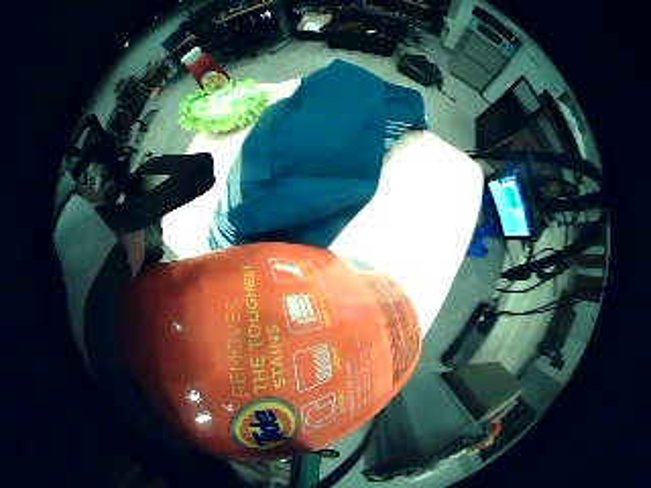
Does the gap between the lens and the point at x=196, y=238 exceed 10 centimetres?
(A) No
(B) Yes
(B) Yes
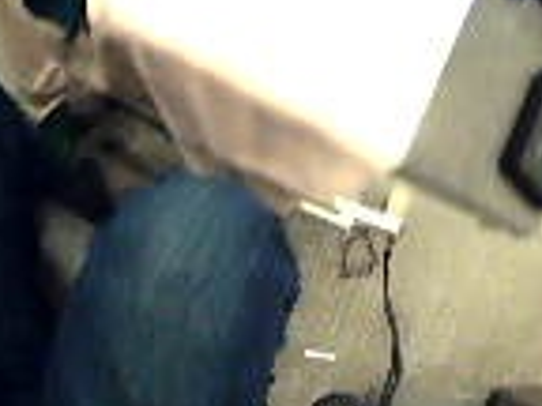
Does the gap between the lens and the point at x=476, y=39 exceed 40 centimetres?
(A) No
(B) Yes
(A) No
